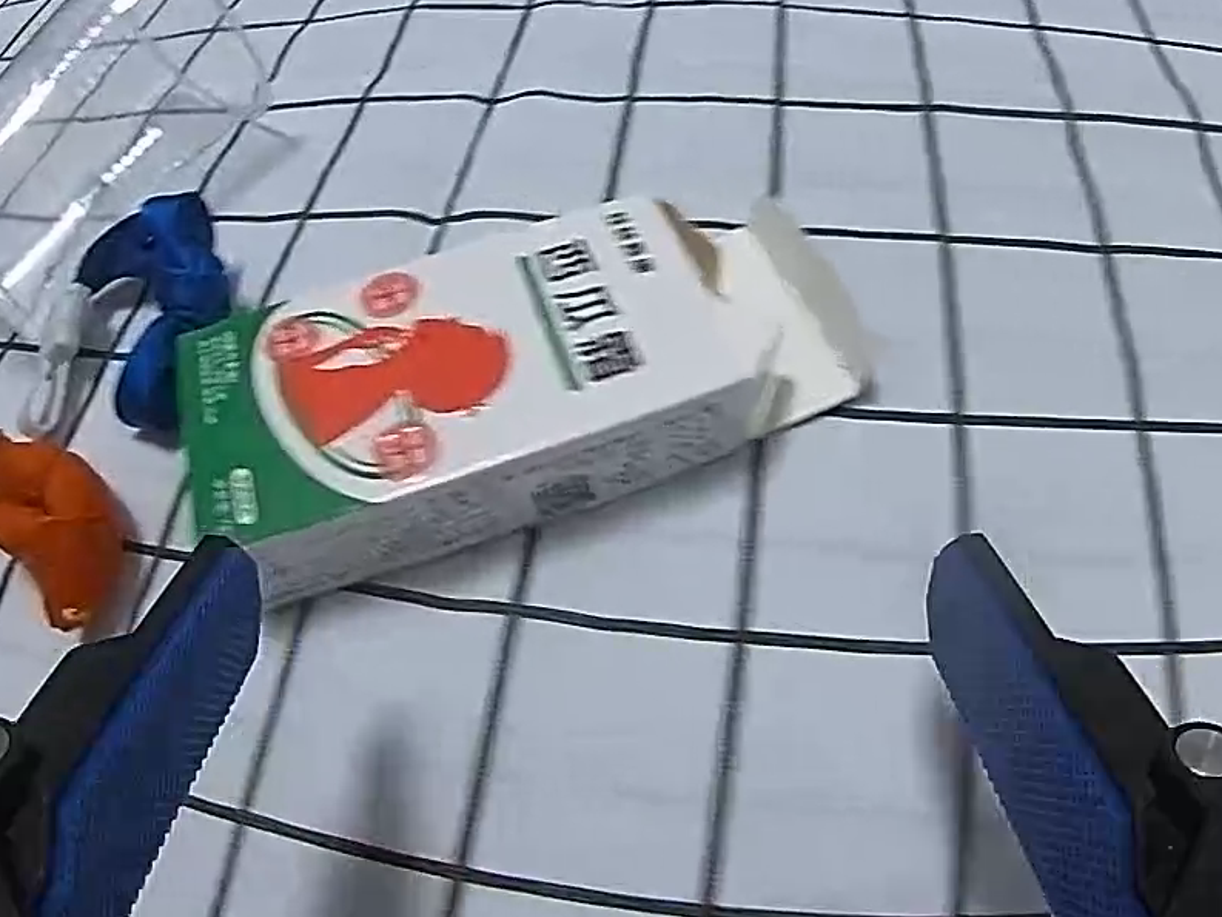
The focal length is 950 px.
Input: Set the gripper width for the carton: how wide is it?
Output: about 5.3 cm
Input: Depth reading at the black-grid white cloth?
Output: about 12.5 cm
